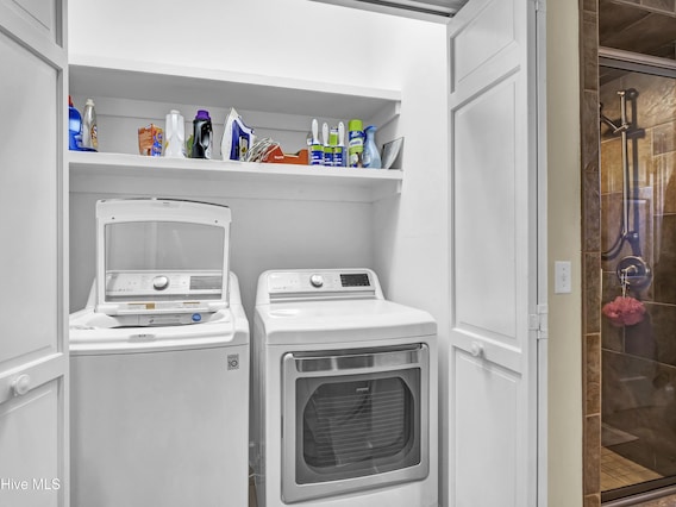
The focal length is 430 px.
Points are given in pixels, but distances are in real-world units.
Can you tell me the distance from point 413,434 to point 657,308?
120 centimetres

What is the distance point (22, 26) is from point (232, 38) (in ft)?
4.90

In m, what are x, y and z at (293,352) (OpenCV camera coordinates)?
(-0.17, 0.37, 1.60)

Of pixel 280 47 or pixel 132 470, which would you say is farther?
pixel 280 47

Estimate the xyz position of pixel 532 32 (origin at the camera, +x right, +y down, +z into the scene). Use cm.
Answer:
(54, -61, 120)

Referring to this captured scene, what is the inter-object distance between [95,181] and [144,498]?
1.48 metres

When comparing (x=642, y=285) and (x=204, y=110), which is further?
(x=204, y=110)

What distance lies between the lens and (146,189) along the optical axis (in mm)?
2220

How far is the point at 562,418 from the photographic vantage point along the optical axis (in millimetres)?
1292

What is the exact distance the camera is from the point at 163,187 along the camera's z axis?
225 cm

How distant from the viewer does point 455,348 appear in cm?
158

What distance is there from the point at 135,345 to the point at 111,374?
0.38ft

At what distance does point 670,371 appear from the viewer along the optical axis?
6.09 ft

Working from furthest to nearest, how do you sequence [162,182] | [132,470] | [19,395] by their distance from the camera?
[162,182], [132,470], [19,395]

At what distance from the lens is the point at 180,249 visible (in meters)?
2.17

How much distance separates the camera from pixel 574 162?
132cm

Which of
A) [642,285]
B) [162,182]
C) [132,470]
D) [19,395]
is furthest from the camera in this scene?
[162,182]

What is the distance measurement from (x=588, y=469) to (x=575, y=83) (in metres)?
1.20

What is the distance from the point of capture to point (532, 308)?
1.19 m

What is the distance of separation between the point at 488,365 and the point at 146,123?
6.59 ft

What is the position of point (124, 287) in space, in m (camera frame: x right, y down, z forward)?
(-0.95, 0.15, 1.90)

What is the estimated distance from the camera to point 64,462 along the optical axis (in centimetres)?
120
